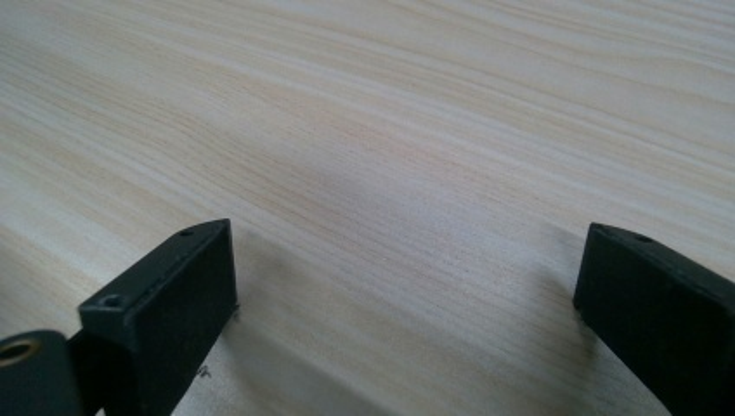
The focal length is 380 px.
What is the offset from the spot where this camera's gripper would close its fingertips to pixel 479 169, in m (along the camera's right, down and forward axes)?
(0.027, -0.019, 0.008)

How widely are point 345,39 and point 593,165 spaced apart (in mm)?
101

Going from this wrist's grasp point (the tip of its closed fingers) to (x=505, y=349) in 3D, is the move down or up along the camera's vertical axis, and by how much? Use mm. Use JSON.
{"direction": "down", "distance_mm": 30}

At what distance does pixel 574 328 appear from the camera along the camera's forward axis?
0.098 m

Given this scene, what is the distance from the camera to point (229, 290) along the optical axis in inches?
3.16

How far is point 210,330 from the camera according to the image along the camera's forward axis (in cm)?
7.3

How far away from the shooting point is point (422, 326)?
9.8cm

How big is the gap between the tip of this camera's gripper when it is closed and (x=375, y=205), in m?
0.010

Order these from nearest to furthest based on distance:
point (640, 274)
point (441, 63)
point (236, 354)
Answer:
1. point (640, 274)
2. point (236, 354)
3. point (441, 63)

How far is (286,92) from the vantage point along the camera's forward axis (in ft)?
0.443

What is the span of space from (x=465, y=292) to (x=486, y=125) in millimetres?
59

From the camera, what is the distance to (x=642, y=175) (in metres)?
0.120

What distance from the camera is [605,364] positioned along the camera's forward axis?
0.094 meters

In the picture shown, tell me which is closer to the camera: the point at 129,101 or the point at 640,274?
the point at 640,274

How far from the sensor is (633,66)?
14.2 centimetres

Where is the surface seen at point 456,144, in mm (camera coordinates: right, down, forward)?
(30, -21, 125)

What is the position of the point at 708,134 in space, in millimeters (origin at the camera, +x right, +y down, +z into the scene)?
(117, -25, 128)

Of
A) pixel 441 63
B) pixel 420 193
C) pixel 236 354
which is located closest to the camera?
pixel 236 354

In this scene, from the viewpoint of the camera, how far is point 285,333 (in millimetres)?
98

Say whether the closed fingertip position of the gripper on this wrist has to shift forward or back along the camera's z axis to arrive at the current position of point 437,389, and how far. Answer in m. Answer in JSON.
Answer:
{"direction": "back", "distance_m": 0.020}

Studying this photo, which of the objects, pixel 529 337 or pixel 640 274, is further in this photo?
pixel 529 337

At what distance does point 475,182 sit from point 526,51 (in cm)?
6.6

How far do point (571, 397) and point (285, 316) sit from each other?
7.4 centimetres

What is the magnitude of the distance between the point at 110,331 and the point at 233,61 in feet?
0.384

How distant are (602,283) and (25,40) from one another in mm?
212

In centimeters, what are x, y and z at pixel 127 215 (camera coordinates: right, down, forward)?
(-7.2, 0.2, 11.2)
